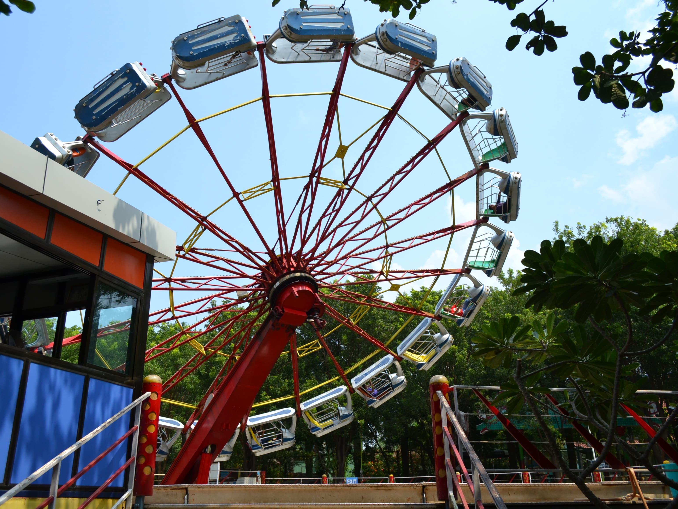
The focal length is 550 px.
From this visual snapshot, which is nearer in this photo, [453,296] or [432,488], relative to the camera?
[432,488]

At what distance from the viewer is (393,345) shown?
1352 inches

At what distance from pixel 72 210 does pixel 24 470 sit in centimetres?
254

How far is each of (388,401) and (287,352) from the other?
6.50 metres

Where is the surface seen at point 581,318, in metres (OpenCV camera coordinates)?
(2.08, 0.55, 4.71)

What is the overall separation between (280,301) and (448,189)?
4.89m

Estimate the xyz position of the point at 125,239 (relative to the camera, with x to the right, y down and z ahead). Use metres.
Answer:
(-2.57, -0.18, 6.53)

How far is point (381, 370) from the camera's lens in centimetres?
1582

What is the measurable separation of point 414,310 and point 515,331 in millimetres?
7361

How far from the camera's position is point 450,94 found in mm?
12334

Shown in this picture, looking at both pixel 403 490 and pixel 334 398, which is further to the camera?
pixel 334 398

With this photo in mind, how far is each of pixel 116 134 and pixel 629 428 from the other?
2351 centimetres

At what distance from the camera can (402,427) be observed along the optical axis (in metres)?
30.3

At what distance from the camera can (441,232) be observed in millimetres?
13498

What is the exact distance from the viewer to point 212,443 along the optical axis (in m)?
10.4

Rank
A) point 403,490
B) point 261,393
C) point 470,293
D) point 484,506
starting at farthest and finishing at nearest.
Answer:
1. point 261,393
2. point 470,293
3. point 403,490
4. point 484,506

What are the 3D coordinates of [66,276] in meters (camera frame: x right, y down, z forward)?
(-3.12, 0.26, 6.21)

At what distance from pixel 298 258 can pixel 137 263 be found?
5.17 meters

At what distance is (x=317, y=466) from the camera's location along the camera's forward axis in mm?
35827

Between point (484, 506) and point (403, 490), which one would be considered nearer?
point (484, 506)

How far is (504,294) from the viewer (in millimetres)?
33930

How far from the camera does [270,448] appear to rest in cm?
1618

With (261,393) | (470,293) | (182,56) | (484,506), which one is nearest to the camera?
(484,506)
